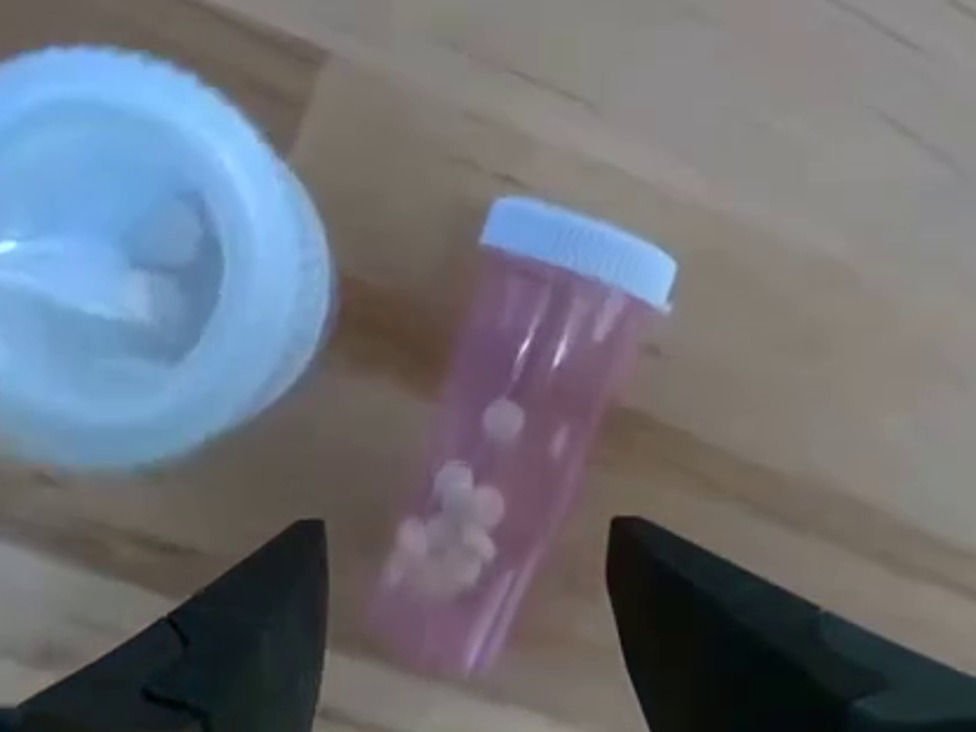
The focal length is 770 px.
Q1. Is 0.02 m more than the distance from the fingertips to the pink medicine bottle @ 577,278?
A1. no

Q2. lateral delta fingertips to the white cap @ 542,231
Use metres. Leave out the unit. Positive means right.
A2. +0.009

Q3. Looking down the gripper's axis, how far ahead of the tips is the white cap @ 542,231 in metres? Leave out the unit.
A3. 0.017

